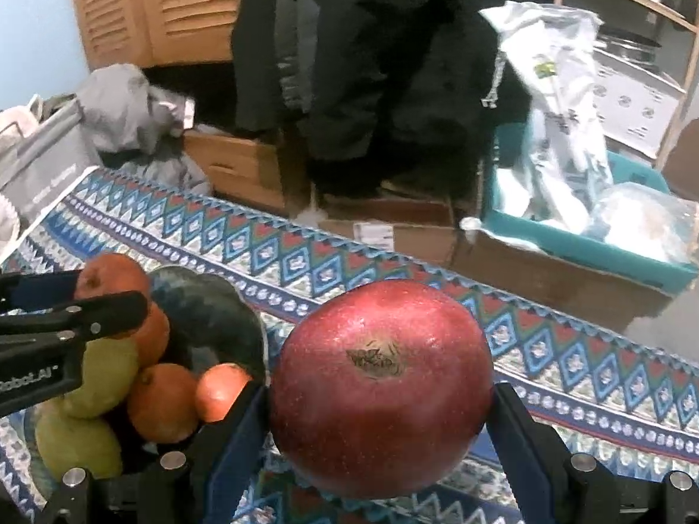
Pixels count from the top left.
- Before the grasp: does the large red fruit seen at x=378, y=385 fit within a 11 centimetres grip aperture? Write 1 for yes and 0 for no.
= 1
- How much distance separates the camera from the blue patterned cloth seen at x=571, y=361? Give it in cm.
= 28.6
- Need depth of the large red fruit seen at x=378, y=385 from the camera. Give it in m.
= 0.090
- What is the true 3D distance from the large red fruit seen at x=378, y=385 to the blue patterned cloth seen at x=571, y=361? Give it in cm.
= 26.2
